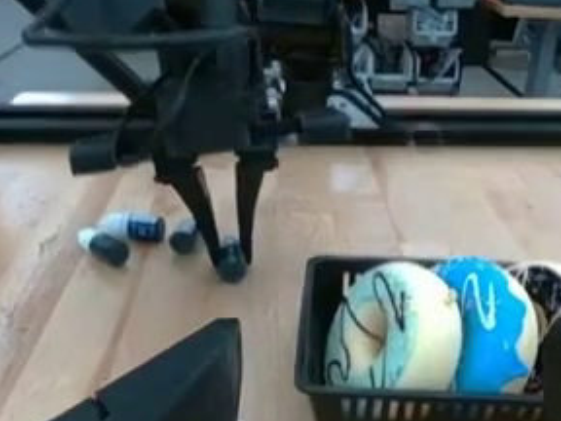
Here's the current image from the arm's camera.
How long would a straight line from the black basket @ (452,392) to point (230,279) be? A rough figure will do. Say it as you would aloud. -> Twenty centimetres.
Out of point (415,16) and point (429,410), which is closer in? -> Point (429,410).
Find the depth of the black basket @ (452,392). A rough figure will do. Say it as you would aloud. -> Twenty-five centimetres.
